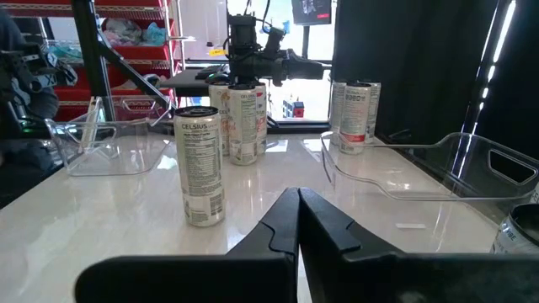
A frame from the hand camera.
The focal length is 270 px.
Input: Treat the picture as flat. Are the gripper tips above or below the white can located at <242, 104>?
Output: The gripper tips appear below the white can located at <242, 104> in the picture.
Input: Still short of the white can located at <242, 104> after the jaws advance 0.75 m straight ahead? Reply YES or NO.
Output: NO.
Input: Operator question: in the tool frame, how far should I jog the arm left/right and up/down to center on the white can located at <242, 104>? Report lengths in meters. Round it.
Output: Move the gripper 0.07 m left and 0.04 m down.
